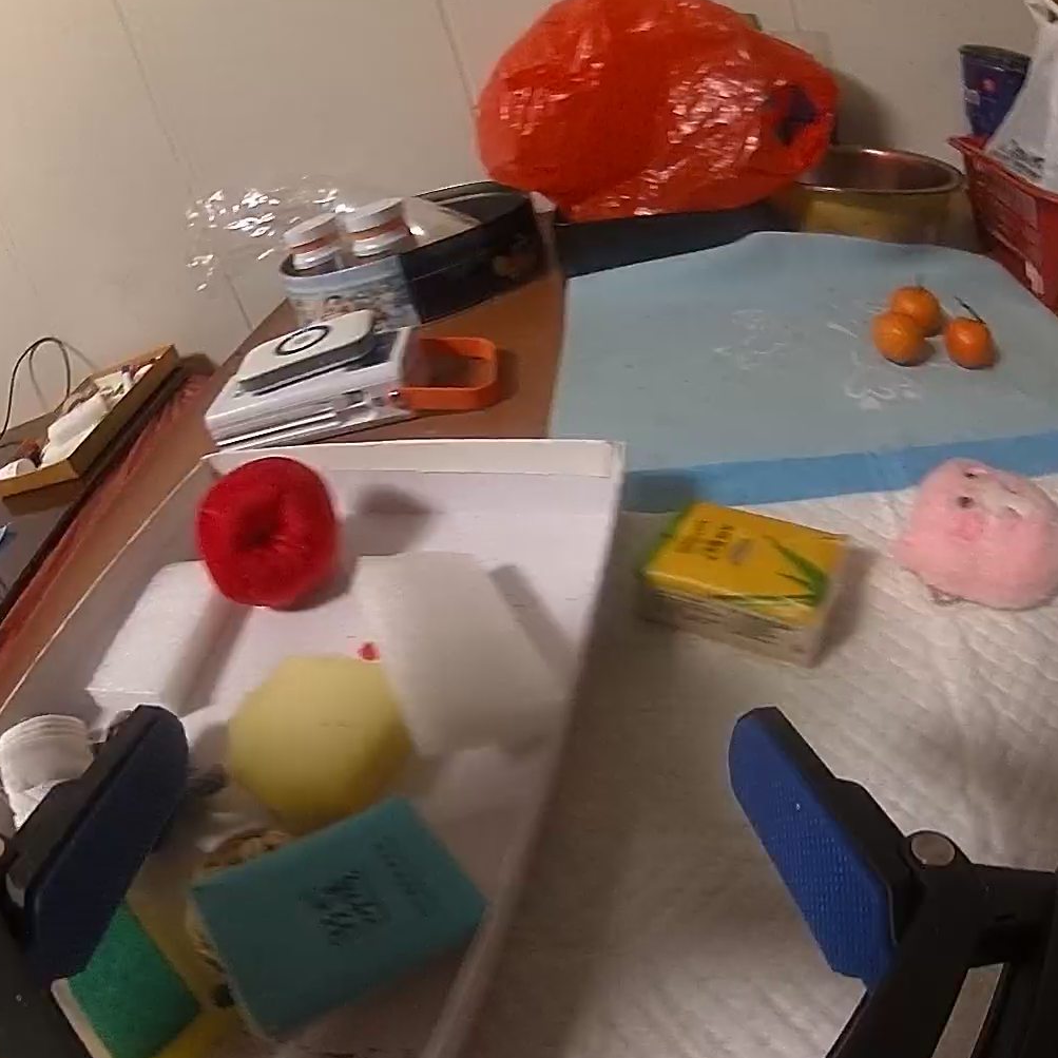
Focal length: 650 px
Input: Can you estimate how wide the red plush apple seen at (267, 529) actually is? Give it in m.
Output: 0.070 metres
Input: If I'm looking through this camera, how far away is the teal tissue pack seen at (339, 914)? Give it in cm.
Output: 14.7 centimetres
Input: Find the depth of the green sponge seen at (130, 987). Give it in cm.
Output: 13.8 centimetres
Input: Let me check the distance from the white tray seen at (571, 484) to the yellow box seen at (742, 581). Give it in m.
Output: 0.099 metres
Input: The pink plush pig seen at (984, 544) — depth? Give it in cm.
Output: 17.7 centimetres
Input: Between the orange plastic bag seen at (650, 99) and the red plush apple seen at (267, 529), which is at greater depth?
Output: the orange plastic bag
